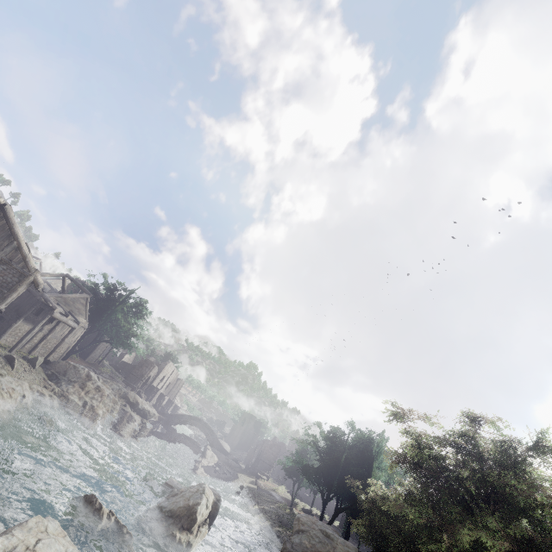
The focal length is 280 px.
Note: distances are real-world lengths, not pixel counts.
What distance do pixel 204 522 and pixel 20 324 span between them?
25.8 m

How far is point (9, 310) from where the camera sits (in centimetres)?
2712

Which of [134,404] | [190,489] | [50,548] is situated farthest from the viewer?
[134,404]

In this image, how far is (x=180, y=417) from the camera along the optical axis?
5538 cm

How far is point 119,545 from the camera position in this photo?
1227cm

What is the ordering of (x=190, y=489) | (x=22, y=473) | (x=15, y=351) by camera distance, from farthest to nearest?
(x=15, y=351), (x=190, y=489), (x=22, y=473)

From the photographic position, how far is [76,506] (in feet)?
42.7

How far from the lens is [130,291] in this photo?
45.4m

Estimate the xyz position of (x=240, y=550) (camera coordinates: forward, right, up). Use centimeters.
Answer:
(2069, -268, -2059)

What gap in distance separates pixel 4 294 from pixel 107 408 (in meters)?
18.6

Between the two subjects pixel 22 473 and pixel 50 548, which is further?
pixel 22 473

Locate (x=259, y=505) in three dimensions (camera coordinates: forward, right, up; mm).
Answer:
(32875, -2003, -27379)

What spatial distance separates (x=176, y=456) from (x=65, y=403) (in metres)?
20.3

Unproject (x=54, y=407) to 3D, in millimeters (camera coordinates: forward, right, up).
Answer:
(24750, -19839, -11795)

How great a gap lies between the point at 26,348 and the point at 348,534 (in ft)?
127

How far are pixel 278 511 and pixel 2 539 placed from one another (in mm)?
34552

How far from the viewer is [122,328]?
4291 cm

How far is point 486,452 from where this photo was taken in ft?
47.6

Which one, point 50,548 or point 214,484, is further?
point 214,484

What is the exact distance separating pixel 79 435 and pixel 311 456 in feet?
104

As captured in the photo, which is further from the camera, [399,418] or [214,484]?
[214,484]

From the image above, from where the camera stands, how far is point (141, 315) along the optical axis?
45219mm

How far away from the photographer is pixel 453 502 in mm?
15383
